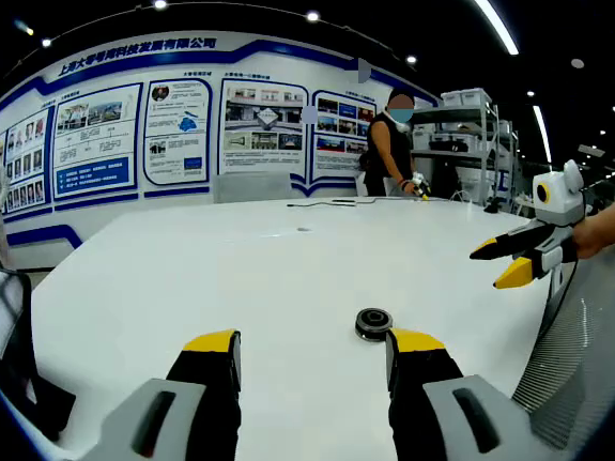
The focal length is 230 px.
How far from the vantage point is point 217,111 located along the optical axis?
185.0 cm

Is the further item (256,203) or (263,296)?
(256,203)

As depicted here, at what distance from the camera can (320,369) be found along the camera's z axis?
183 mm

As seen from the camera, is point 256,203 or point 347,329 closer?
point 347,329

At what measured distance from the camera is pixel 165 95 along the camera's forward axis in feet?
5.07

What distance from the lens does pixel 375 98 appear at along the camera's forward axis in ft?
8.49

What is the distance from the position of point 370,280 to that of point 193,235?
0.46 meters

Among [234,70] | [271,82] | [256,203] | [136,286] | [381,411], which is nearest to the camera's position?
[381,411]

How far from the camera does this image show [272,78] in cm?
196.4

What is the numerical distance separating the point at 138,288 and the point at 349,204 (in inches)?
37.74

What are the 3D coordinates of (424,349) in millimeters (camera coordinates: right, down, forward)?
(48, 50, 76)

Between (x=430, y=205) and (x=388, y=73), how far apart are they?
2.52 m

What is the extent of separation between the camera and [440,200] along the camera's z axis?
155.2 centimetres

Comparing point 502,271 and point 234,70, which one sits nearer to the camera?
point 502,271

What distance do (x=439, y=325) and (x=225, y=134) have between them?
2244mm

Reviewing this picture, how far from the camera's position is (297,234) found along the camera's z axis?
0.59 meters

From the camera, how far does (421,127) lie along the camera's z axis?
2.69 m

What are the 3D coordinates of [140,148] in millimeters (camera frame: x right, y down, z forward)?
(-1576, -767, 1600)

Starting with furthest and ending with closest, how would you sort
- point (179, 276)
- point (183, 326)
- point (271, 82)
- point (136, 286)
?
point (271, 82) > point (179, 276) > point (136, 286) > point (183, 326)

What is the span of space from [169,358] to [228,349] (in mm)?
159

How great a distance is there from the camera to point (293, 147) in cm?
231.7

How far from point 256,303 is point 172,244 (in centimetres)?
33.0

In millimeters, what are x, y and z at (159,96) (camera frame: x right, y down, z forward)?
(-1405, -1258, 1523)
